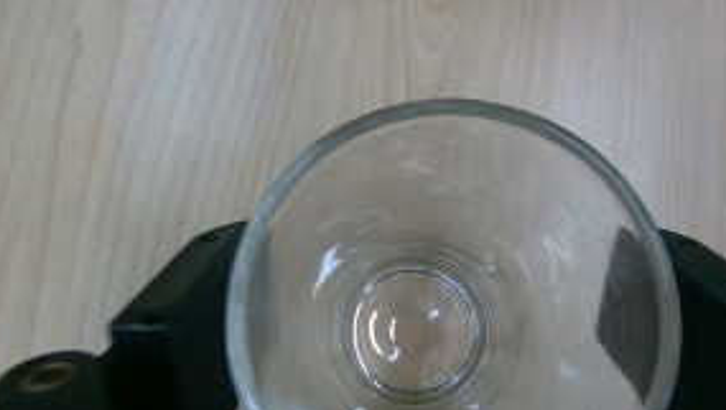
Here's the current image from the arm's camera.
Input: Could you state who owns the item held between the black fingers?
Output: The photo does not show who owns that item, so I cannot tell.
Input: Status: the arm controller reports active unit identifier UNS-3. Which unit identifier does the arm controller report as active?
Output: The identifier is UNS-3.
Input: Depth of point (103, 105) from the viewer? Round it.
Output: 21cm
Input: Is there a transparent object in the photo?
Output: Yes, a transparent object is visible in the photo.
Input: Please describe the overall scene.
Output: A clear, round glass container is seen from above, positioned between two black gripper fingers. Behind it is a light surface with a wood-grain pattern. Several bright reflections appear on the glass.
